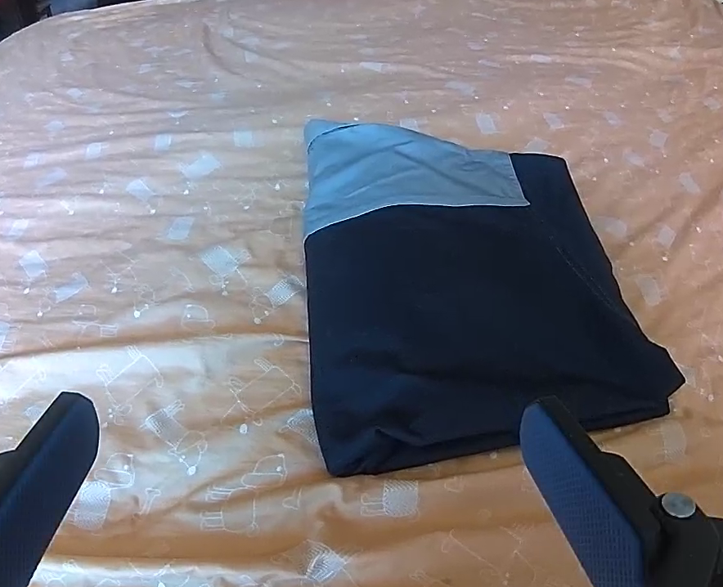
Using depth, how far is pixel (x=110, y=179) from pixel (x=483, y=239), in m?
0.419 metres

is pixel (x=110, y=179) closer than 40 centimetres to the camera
no

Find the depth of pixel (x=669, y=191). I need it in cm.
51.1 centimetres

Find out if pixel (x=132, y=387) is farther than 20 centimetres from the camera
yes

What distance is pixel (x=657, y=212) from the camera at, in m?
0.489 metres

